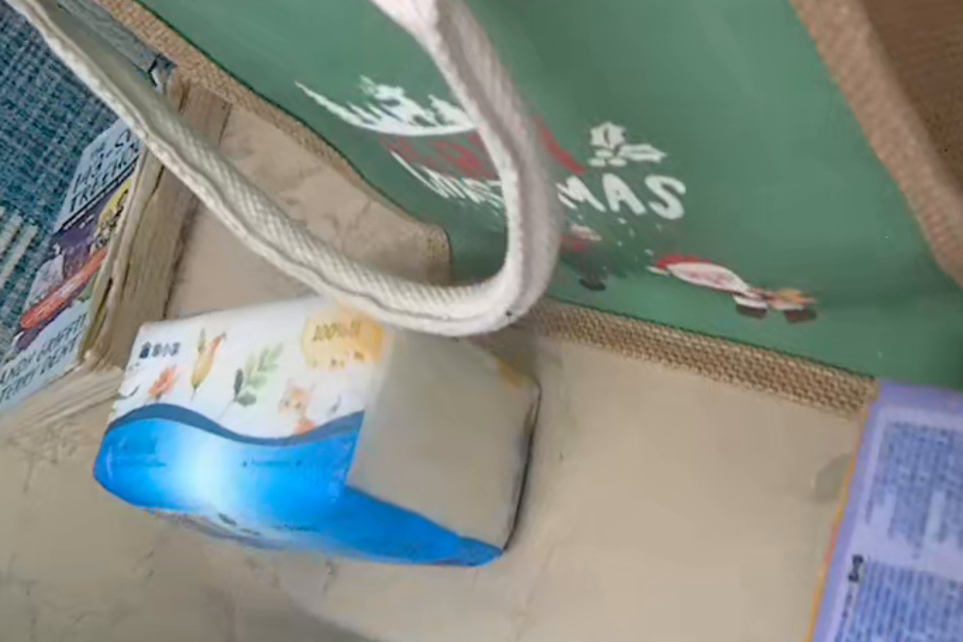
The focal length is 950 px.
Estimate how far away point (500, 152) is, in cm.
18.3
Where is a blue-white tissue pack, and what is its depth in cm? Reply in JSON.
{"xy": [318, 432], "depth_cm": 29.0}
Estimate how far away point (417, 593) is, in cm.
35.7
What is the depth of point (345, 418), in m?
0.289
